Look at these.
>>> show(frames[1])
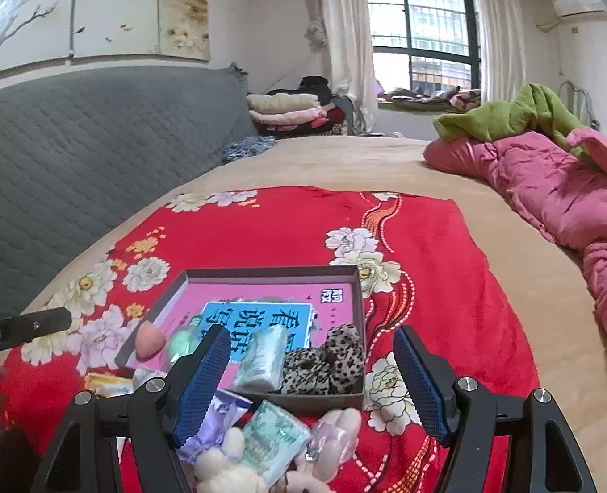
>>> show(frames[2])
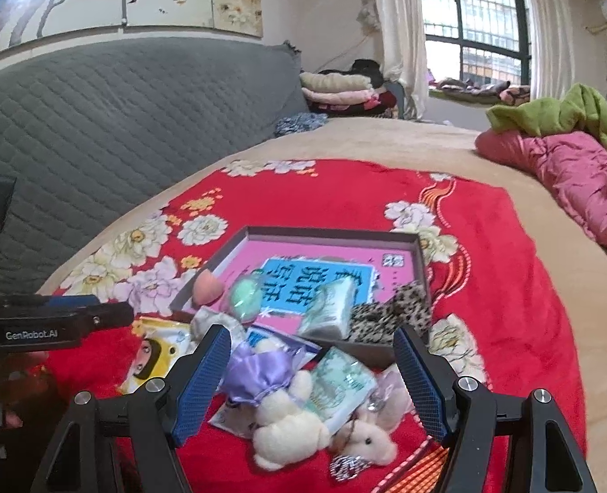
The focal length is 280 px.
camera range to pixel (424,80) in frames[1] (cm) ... 283.9
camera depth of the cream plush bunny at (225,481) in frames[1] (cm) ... 14.7
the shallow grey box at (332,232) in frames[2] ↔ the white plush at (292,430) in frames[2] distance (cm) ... 32.4
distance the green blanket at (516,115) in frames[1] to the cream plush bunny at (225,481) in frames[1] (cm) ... 119.3
